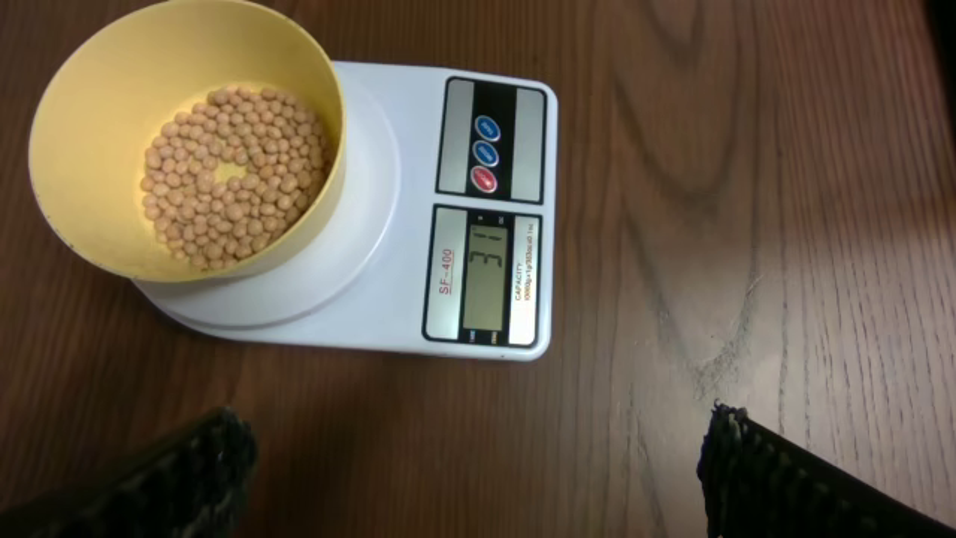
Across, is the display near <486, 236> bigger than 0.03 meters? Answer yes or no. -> No.
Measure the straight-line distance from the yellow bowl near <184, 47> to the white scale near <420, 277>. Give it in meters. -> Roughly 0.146 meters.
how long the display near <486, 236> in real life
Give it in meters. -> Roughly 0.052 meters.
